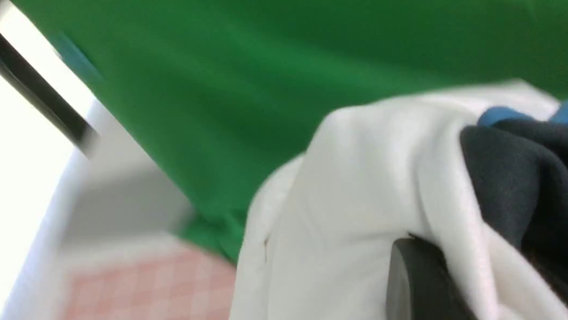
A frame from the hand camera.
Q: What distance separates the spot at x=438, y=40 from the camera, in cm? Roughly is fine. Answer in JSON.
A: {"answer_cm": 36}
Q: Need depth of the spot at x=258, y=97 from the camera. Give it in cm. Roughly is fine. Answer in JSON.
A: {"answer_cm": 39}
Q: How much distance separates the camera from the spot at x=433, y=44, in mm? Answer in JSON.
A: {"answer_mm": 361}
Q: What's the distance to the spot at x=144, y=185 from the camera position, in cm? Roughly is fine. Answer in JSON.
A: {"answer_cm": 65}
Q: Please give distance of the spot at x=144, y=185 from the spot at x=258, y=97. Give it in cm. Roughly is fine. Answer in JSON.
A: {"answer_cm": 33}
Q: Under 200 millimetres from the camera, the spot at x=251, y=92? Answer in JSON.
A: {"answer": false}
